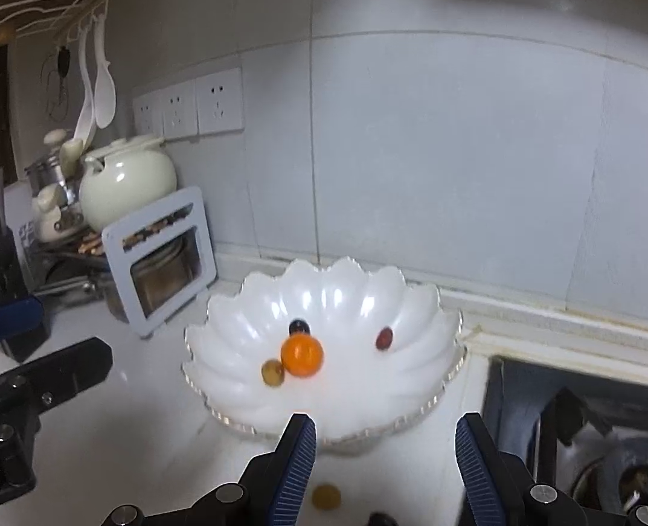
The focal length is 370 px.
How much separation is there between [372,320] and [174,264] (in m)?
0.309

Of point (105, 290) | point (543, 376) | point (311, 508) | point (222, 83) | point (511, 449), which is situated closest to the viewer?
point (311, 508)

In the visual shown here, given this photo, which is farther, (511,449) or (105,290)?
(105,290)

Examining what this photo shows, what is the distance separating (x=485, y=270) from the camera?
1.398 ft

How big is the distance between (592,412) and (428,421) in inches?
6.17

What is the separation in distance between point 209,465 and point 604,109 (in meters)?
0.527

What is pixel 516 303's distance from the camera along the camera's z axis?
419 mm

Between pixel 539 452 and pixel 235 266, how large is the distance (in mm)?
503

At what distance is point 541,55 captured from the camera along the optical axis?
0.965 feet

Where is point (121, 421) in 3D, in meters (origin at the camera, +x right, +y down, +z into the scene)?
(-0.237, 0.164, 0.348)

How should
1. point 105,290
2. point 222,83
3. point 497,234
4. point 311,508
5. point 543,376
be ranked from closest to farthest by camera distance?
1. point 311,508
2. point 543,376
3. point 497,234
4. point 222,83
5. point 105,290

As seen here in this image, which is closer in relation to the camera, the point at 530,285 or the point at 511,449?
the point at 511,449

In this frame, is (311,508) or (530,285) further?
(530,285)

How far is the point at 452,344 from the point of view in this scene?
1.123 ft

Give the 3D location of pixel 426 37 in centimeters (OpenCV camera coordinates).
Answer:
(9.8, -25.2, 34.3)

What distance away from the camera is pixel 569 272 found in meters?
0.371

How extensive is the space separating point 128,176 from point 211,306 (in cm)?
22.9

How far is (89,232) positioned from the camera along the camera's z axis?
541 millimetres

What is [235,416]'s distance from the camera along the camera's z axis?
30.1 cm

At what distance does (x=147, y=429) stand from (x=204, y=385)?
0.340 ft

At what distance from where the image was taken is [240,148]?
516mm

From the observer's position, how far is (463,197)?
0.404 m

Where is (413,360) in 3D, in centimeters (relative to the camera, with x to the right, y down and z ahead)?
(9.6, 10.5, 38.3)
